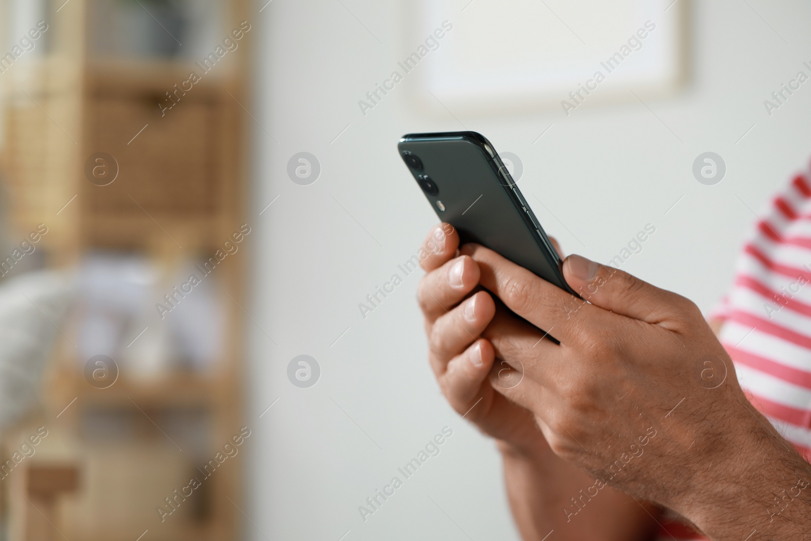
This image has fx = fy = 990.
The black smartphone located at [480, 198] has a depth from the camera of 46 centimeters.
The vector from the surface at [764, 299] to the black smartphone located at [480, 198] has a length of 21 centimeters.
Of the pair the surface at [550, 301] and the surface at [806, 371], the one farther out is the surface at [806, 371].
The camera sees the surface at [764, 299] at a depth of 57 centimeters.
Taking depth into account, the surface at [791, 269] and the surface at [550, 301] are 20 centimeters apart.
